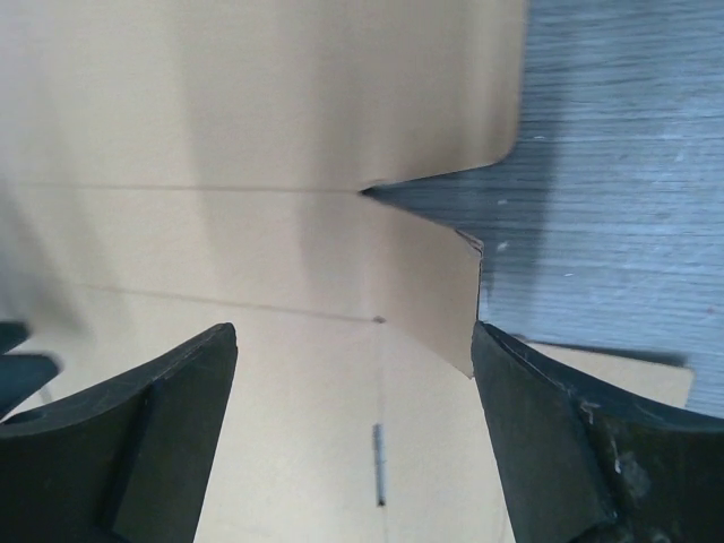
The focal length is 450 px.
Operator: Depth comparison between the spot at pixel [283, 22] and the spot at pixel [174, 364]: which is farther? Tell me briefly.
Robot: I'd go with the spot at pixel [283, 22].
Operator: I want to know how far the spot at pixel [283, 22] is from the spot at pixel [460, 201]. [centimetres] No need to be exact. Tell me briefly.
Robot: The distance is about 10 centimetres.
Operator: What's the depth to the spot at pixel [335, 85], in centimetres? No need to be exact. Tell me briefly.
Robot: The depth is 17 centimetres.
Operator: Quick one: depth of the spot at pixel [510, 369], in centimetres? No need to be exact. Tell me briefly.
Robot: Depth: 11 centimetres.
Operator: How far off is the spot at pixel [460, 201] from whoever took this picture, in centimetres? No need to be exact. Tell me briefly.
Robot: Estimated at 17 centimetres.
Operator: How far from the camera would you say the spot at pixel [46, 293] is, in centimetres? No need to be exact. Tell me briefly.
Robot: 28 centimetres or so.
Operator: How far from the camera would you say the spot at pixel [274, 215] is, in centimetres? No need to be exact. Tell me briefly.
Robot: Roughly 20 centimetres from the viewpoint.
